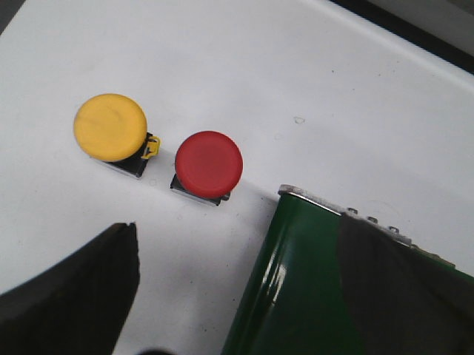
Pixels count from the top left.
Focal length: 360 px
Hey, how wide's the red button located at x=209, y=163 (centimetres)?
Approximately 4 centimeters.
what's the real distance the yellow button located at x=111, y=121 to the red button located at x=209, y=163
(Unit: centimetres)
approx 6 centimeters
